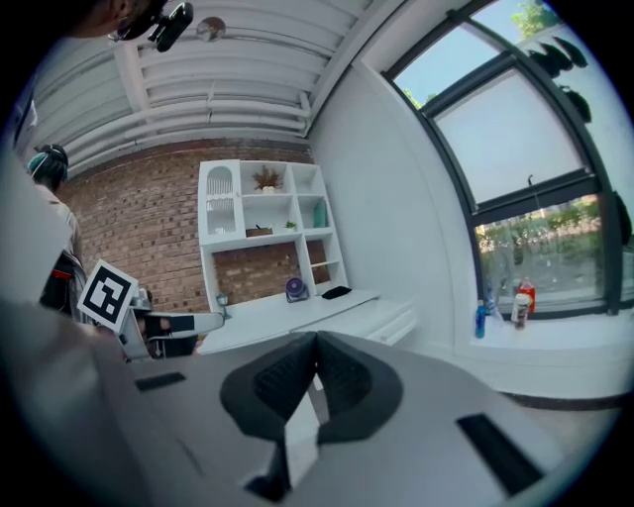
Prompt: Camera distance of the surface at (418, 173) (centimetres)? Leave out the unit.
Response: 72.1

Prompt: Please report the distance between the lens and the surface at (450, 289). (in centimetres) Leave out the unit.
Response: 65.2

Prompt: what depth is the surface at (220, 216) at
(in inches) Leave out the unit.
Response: 39.9

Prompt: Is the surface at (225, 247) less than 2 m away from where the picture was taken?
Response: Yes.

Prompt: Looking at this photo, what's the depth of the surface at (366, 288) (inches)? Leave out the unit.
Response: 46.8

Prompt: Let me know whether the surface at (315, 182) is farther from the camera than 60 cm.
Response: Yes.

